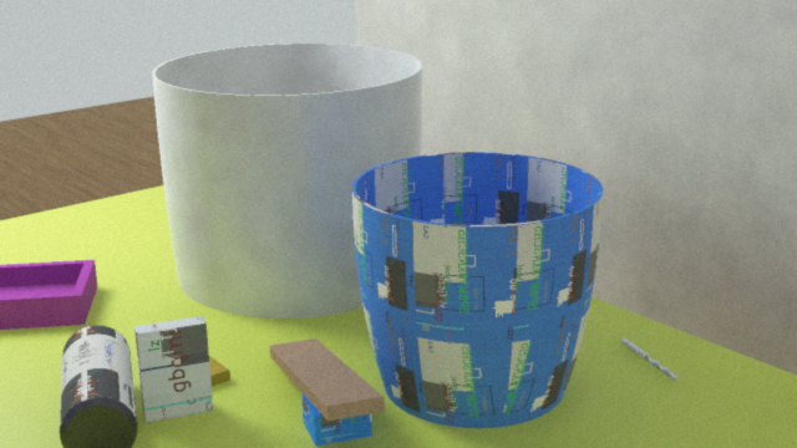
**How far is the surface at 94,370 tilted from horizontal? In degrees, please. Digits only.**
1

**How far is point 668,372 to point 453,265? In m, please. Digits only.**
0.245

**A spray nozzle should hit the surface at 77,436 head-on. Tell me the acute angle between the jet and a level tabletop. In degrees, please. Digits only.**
0

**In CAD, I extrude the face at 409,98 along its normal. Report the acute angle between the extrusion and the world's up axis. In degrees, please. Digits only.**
90

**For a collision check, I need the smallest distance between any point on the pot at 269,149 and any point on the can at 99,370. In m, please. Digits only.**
0.144

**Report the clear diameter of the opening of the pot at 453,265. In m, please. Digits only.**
0.184

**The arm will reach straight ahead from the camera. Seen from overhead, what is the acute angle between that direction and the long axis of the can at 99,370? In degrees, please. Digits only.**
15

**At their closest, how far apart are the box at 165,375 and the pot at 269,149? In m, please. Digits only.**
0.159

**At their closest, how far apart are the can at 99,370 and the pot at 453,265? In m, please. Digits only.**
0.182

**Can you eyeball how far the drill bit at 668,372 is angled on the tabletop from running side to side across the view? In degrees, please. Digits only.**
68

